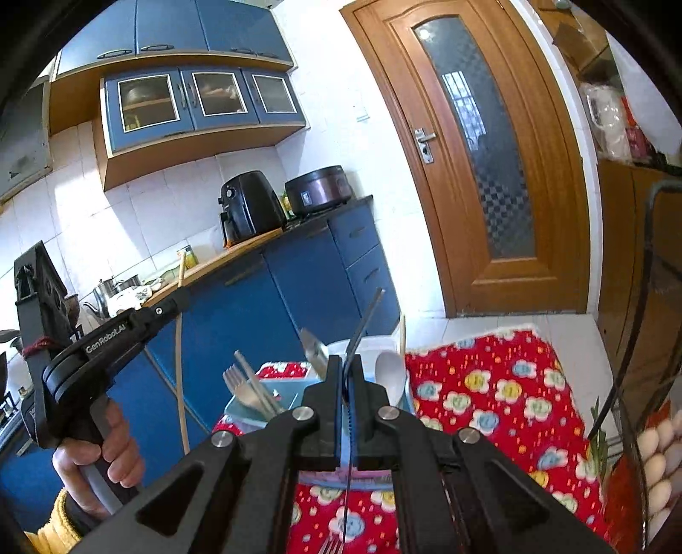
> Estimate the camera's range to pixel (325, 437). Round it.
roughly 3 in
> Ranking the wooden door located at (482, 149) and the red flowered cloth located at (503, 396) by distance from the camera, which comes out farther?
the wooden door
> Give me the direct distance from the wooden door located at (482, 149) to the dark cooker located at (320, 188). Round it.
roughly 31 in
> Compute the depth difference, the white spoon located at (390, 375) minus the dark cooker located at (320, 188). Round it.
roughly -37 in
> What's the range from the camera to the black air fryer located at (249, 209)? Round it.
roughly 38 in
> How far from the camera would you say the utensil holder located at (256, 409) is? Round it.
roughly 11 in
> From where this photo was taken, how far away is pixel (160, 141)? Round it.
roughly 26 in
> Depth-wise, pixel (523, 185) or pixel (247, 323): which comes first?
pixel (247, 323)
